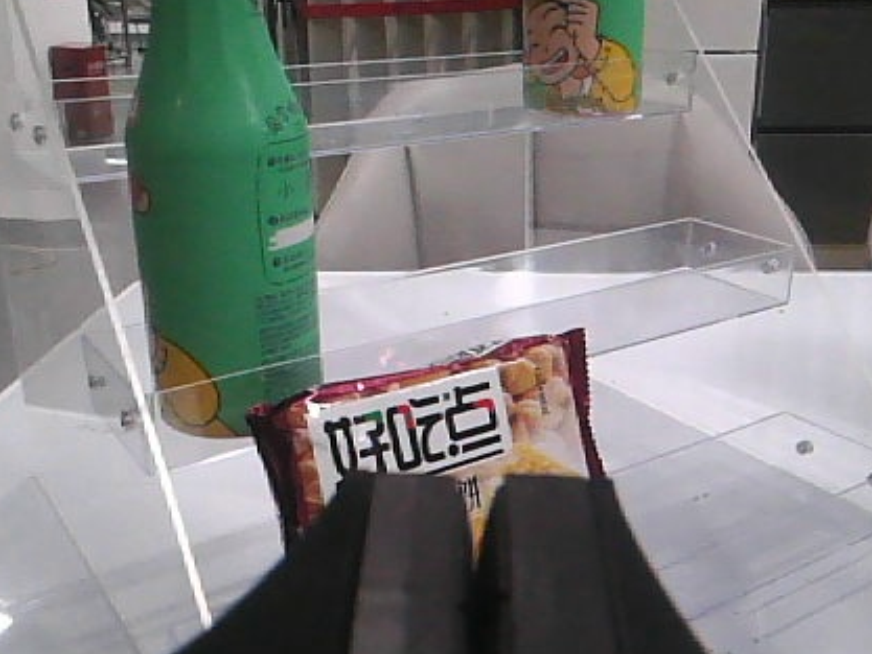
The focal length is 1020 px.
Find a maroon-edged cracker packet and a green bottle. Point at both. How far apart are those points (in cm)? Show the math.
Maroon-edged cracker packet: at (436, 435), depth ≈ 37.3 cm
Green bottle: at (220, 172), depth ≈ 35.2 cm
Gap across the image ≈ 11.8 cm
Depth gap = 37.3 − 35.2 = 2.1 cm
Distance = √(gap across the image² + depth gap²) = √(11.8² + 2.1²) = 12.0 cm
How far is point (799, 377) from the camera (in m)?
0.700
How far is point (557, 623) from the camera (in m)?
0.084
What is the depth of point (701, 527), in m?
0.515
